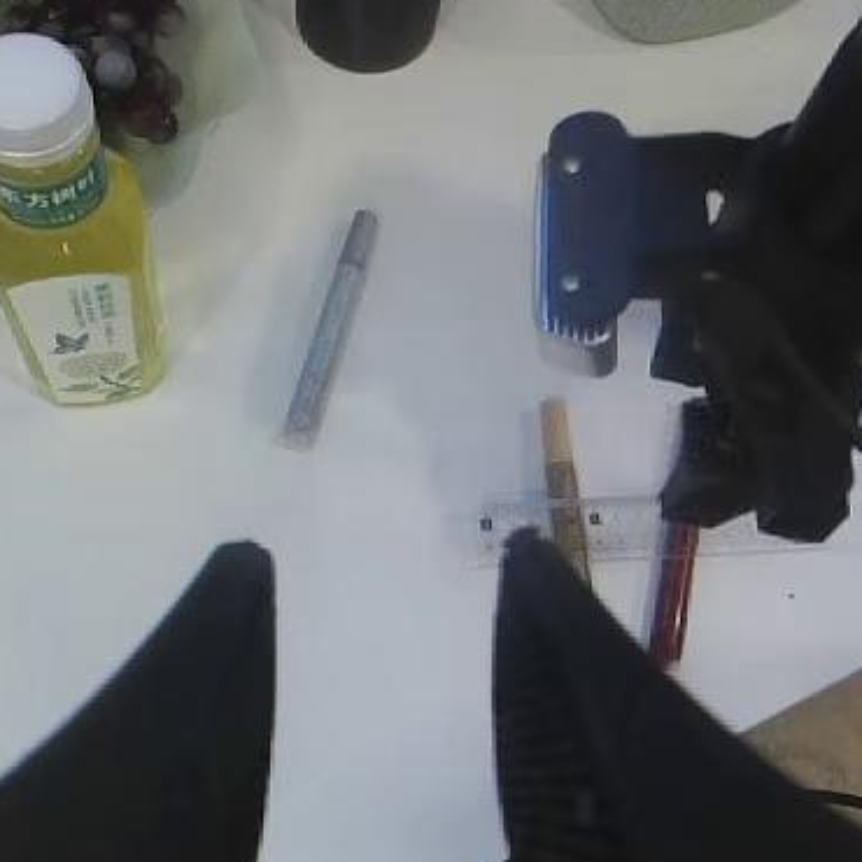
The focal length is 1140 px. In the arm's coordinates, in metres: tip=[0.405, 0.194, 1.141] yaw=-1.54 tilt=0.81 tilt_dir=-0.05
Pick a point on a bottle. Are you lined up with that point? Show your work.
Bottle: at (57, 203)
Going straight down, the gripper lands at: (285, 800)
Offset right in the image ≈ -0.091 m
Offset up in the image ≈ 0.178 m
Image right, in the arm's axes = (cos(yaw), sin(yaw)) = (cos(-1.54), sin(-1.54)) = (0.031, -1.000)
Image up, in the arm's axes = (-sin(yaw), cos(yaw)) = (1.000, 0.031)
Move = offset right · image right + offset up · image up = -0.091 · (0.031, -1.000) + 0.178 · (1.000, 0.031) = (0.175, 0.097) m
Goal = tip + move = (0.405, 0.194) + (0.175, 0.097) = (0.580, 0.291) m
Distance to move = √(0.175² + 0.097²) = 0.200 m
Lined up (within 0.02 m)? 0.200 ≥ 0.02, so no
